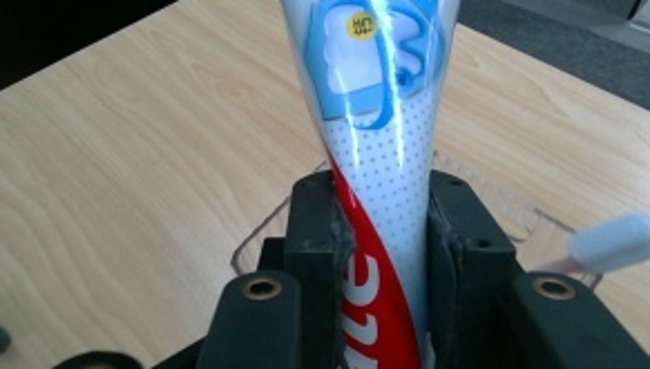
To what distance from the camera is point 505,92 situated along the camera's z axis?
0.387 meters

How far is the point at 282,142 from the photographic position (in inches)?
14.58

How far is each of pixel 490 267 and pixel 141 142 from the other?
0.355 meters

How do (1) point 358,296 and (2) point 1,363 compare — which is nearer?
(1) point 358,296

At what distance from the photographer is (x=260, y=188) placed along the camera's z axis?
34.4 cm

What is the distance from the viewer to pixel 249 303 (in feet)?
0.219

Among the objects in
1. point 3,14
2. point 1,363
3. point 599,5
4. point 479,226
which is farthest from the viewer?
point 599,5

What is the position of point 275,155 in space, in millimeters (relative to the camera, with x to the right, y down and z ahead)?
(-36, -22, 363)

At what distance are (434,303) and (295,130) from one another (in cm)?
30.2

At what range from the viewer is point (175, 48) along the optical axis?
456 millimetres

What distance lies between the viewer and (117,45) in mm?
465

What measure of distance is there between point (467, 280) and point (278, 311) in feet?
0.097

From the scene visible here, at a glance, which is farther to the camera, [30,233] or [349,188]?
[30,233]

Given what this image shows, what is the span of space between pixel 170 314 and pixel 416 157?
24.5cm

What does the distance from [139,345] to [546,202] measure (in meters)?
0.269

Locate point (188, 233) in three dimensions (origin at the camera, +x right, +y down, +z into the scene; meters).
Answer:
(-0.091, 0.033, 0.325)

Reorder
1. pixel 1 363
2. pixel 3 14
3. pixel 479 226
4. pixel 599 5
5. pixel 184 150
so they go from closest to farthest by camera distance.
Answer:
1. pixel 479 226
2. pixel 1 363
3. pixel 184 150
4. pixel 3 14
5. pixel 599 5

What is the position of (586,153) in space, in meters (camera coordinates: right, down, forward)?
(0.187, -0.022, 0.343)

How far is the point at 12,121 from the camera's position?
41.0 cm

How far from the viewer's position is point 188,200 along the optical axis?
342 millimetres

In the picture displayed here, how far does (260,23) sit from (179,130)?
15.0 cm

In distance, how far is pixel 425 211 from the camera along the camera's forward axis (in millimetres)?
88

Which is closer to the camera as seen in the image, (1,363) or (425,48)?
(425,48)
